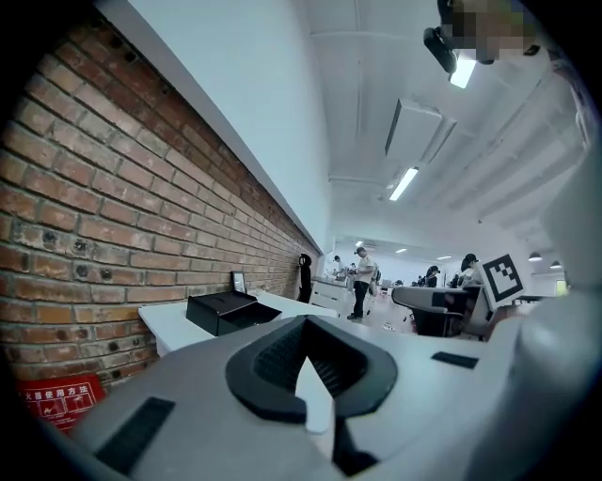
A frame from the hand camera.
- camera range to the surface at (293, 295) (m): 2.03
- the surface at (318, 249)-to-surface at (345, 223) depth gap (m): 0.56
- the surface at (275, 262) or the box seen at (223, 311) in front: box seen at (223, 311)
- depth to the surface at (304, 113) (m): 0.97
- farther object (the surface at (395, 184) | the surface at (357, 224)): surface at (357, 224)
